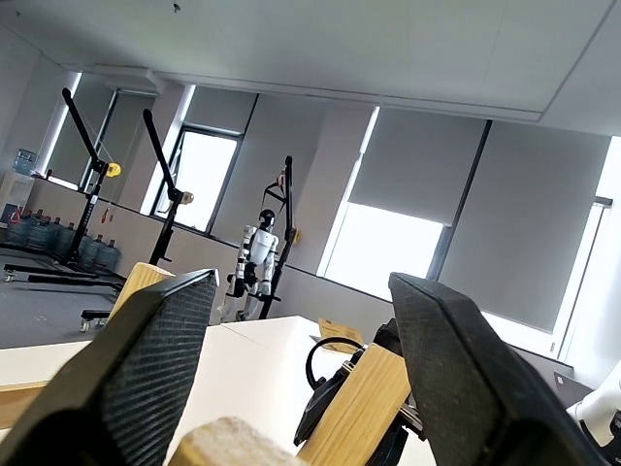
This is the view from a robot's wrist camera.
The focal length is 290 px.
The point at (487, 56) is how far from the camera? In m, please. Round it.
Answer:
1.92 metres
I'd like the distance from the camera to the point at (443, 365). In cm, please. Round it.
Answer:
7 centimetres
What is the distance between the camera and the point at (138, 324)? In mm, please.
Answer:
60 millimetres
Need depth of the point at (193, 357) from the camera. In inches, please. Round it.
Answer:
3 inches
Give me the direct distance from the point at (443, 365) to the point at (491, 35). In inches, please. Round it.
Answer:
96 inches
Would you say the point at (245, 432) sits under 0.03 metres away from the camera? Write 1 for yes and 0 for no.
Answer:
0
